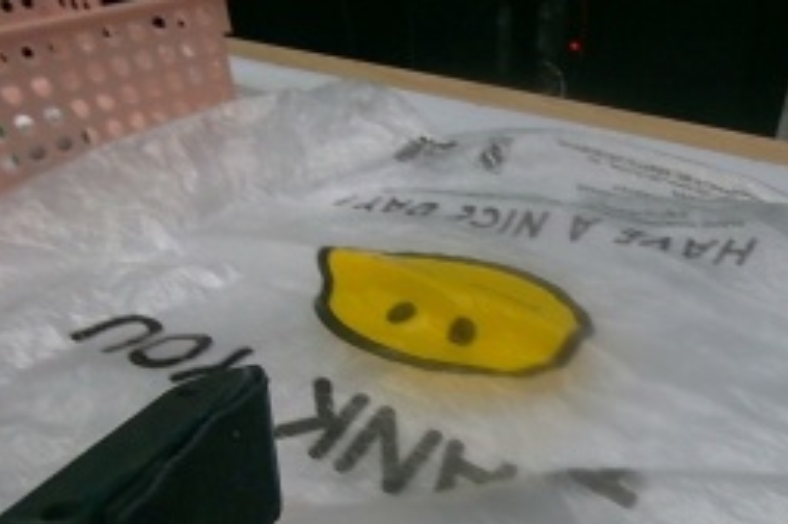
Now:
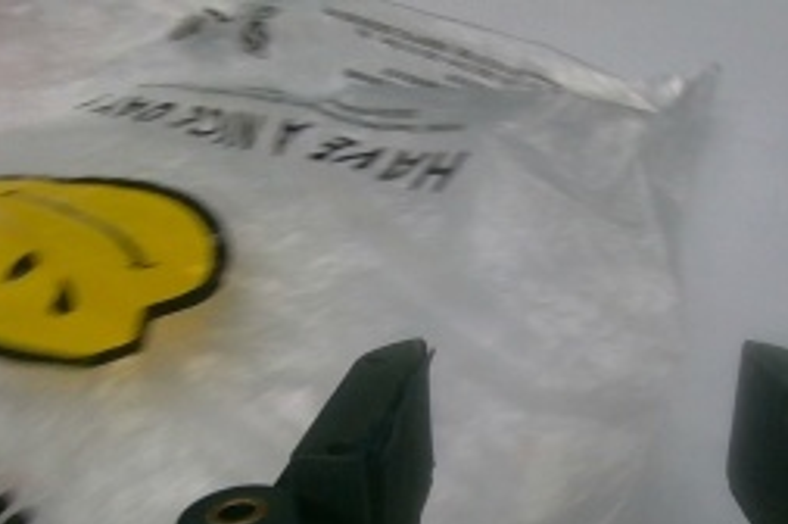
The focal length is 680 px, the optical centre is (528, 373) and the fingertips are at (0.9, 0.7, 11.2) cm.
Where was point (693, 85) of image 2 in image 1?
out of view
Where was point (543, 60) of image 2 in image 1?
[749, 185]
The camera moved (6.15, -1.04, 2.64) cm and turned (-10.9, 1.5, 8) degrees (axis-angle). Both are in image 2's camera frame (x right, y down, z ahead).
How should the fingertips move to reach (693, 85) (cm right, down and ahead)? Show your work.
Same point in image 1: out of view, so can't triangulate
Depth by eye ≈ 25.5 cm
Right of the camera = (x - centre x) · depth / focal length = (693 - 528) · 25.5 / 680 = 6.2 cm
Down from the camera = (y - centre y) · depth / focal length = (85 - 373) · 25.5 / 680 = -10.8 cm
From the fingertips = (right, down, depth) - fingertips = (6.2, -10.8, 25.5) - (0.9, 0.7, 11.2) = (5.3, -11.5, 14.3) cm
Would the fingertips close on that exact spot? no
